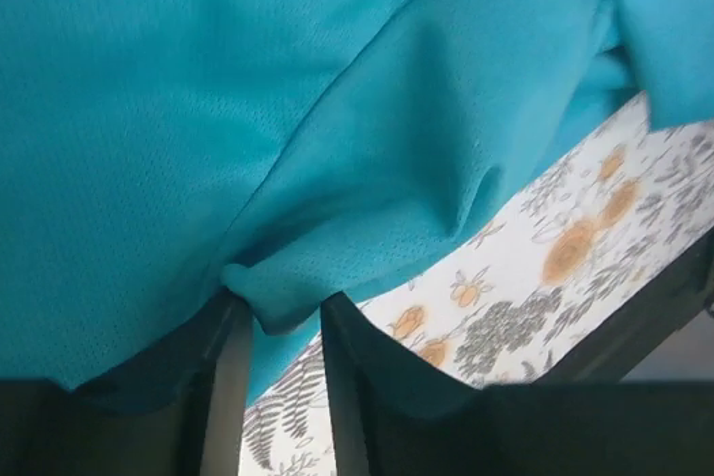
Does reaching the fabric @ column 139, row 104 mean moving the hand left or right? left
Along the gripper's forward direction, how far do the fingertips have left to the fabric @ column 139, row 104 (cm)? approximately 1.7 centimeters
